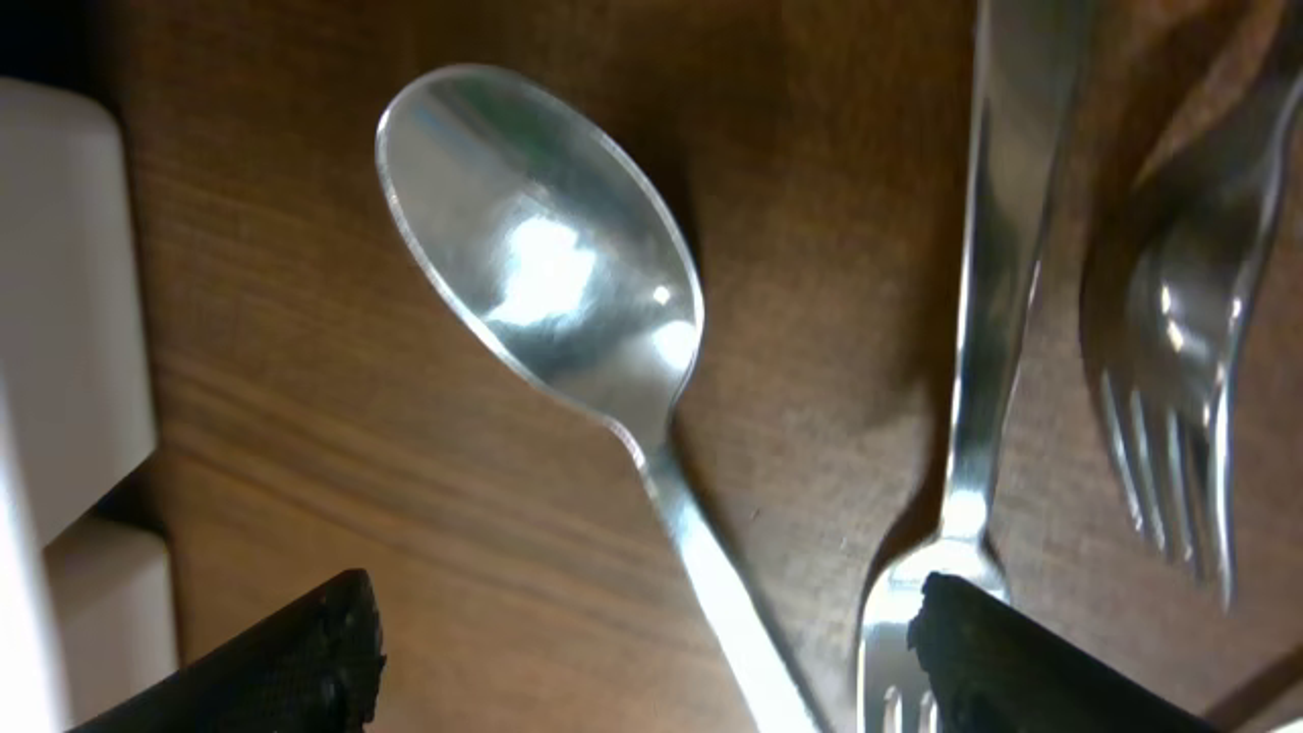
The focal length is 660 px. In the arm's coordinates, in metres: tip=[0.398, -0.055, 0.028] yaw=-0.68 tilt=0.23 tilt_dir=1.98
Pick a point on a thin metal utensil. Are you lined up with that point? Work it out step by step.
Thin metal utensil: at (1177, 257)
Where the gripper would land: (683, 484)
Gap right in the picture ~ 0.073 m
Gap up in the picture ~ 0.048 m
Picture right, in the arm's axes = (cos(yaw), sin(yaw)) = (cos(-0.68), sin(-0.68)) = (0.778, -0.629)
Picture up, in the arm's axes = (-sin(yaw), cos(yaw)) = (0.629, 0.778)
Move = gap right * picture right + gap up * picture up = 0.073 * (0.778, -0.629) + 0.048 * (0.629, 0.778) = (0.087, -0.009) m
New position = tip + move = (0.398, -0.055) + (0.087, -0.009) = (0.485, -0.064) m
Length of the move = sqrt(0.087**2 + (-0.009)**2) = 0.087 m
Lined up (within 0.02 m)? 0.087 >= 0.02, so no
